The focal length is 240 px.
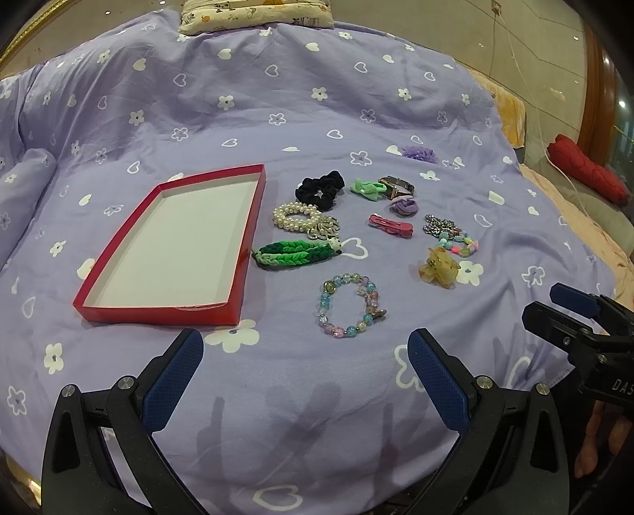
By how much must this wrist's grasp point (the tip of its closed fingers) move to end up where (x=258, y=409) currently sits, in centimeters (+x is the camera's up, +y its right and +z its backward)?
(-5.9, -3.0, -0.1)

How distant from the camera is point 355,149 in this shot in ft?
1.601

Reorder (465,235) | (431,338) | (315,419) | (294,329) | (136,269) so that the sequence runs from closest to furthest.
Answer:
(431,338), (315,419), (294,329), (136,269), (465,235)

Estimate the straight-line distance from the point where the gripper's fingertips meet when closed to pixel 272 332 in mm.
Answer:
58

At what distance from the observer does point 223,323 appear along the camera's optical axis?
0.186m

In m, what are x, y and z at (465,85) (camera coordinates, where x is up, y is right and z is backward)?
(0.588, 0.537, -0.527)

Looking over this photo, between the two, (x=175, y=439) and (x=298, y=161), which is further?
(x=298, y=161)

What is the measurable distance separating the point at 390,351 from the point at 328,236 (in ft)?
0.539

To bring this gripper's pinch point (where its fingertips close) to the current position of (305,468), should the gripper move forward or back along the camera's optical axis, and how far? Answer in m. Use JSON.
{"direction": "back", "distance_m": 0.020}

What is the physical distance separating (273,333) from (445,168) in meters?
0.471

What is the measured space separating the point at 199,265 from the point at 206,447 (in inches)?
7.57

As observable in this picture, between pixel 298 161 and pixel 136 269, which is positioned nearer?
pixel 136 269

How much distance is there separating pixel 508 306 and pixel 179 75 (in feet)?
2.523

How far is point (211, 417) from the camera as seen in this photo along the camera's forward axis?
0.126 meters

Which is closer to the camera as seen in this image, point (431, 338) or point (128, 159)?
point (431, 338)

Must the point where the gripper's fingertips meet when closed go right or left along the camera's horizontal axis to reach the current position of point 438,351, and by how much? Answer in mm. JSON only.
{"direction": "right", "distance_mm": 54}

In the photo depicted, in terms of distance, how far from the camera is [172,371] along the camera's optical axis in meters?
0.075

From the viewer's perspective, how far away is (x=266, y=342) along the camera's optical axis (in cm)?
17.0

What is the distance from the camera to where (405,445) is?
0.380ft

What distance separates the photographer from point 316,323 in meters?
0.193

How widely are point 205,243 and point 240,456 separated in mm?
239

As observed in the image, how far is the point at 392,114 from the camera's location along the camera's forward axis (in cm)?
56.1

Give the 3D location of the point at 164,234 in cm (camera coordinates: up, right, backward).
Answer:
(3.7, -20.2, -30.9)

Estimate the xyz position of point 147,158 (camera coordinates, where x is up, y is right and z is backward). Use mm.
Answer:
(236, -367, -447)

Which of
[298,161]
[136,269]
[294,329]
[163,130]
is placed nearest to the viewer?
[294,329]

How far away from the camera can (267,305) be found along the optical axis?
0.210m

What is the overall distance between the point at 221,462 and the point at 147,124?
0.674 m
